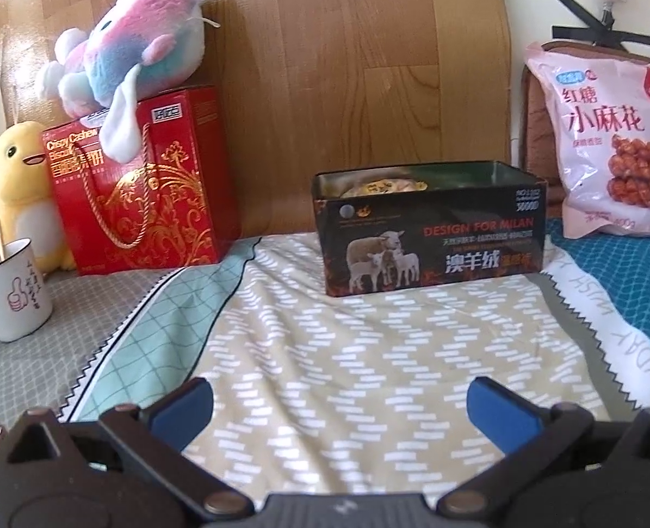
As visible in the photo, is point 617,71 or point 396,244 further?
point 617,71

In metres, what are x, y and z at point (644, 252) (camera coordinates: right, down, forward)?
(0.315, -0.017, 0.311)

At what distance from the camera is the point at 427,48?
404mm

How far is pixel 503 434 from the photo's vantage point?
104mm

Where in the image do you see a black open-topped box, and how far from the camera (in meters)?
(431, 229), 0.313 meters

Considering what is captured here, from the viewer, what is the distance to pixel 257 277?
1.221ft

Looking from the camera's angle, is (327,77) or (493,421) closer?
(493,421)

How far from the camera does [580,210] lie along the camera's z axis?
1.219ft

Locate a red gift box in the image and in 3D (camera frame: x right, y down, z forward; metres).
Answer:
(145, 185), at (-0.191, -0.085, 0.397)

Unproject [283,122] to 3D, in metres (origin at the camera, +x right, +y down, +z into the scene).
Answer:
(-0.051, -0.172, 0.469)

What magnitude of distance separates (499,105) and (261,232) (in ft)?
1.11

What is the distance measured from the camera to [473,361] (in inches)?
9.39

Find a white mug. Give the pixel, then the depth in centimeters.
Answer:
[9, 294], 31.4 centimeters

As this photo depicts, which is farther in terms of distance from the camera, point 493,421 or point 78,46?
point 78,46

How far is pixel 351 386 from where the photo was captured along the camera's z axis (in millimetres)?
237

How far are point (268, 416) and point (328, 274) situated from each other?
140 millimetres

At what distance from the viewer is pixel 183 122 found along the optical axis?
1.231 feet

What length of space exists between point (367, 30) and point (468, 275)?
294 mm

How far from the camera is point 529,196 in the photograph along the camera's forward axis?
30.5 centimetres

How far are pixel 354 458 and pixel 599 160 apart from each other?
1.253 ft

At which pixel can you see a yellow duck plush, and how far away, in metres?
[17, 185], 0.382 metres
